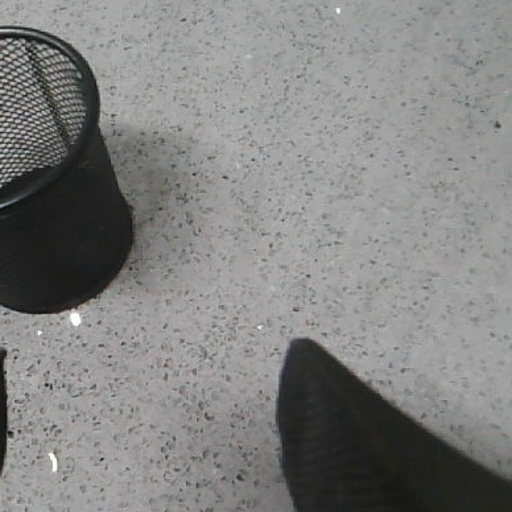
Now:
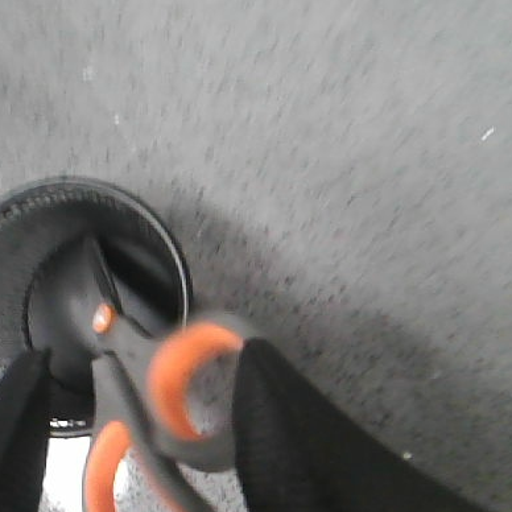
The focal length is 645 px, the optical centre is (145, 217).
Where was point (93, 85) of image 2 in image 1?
hidden
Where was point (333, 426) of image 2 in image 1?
on the gripper
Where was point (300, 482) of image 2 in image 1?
on the gripper
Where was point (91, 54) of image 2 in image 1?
out of view
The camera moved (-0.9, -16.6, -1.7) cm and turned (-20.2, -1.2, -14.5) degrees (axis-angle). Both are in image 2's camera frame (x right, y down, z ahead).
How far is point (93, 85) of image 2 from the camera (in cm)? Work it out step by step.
Same point in image 1: hidden, so can't triangulate
Estimated depth ≈ 34.5 cm
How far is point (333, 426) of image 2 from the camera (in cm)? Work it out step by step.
Same point in image 1: it moves with the camera, so can't triangulate
Estimated depth ≈ 8.4 cm
